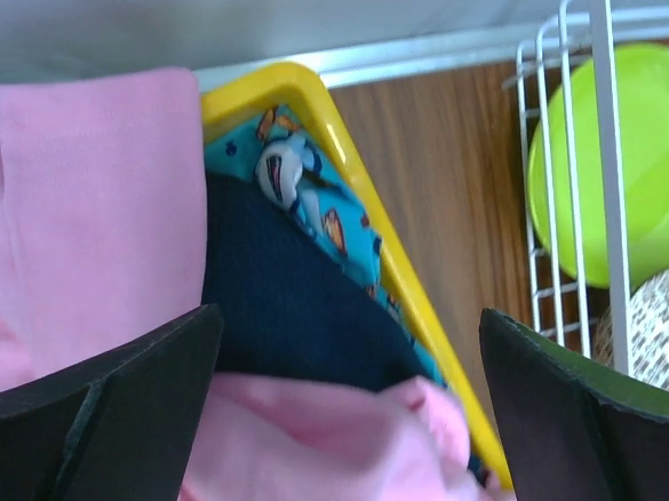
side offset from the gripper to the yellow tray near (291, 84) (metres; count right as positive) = -0.03
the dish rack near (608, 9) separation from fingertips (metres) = 0.17
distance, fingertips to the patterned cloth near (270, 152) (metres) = 0.10
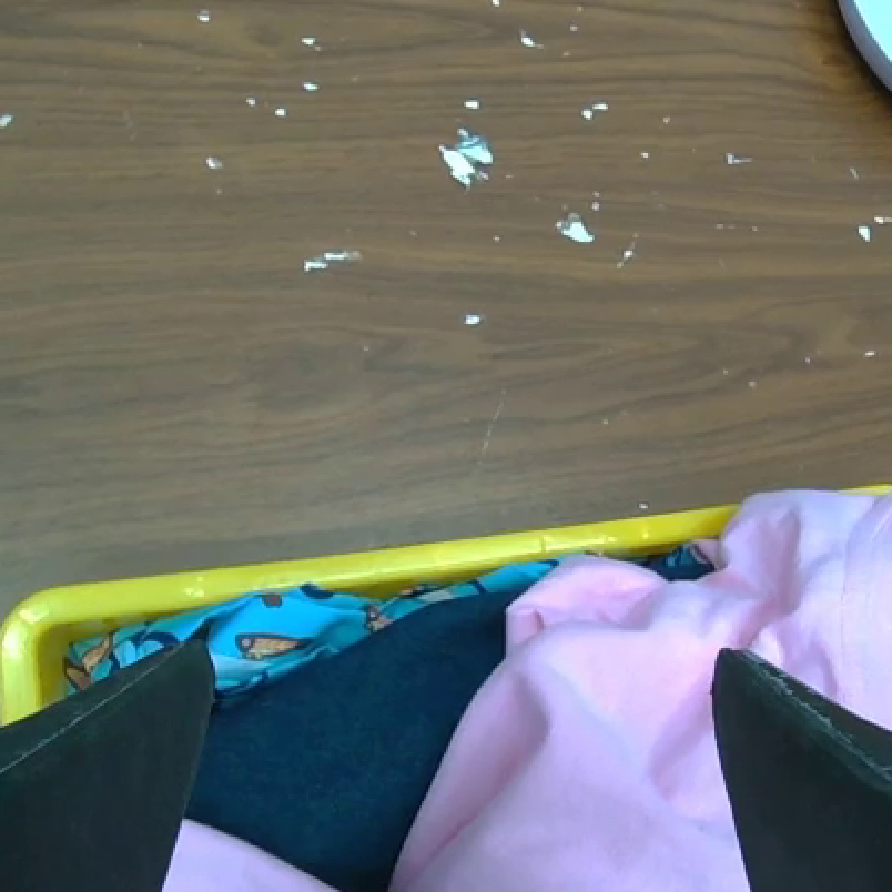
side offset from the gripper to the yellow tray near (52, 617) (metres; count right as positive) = -0.13
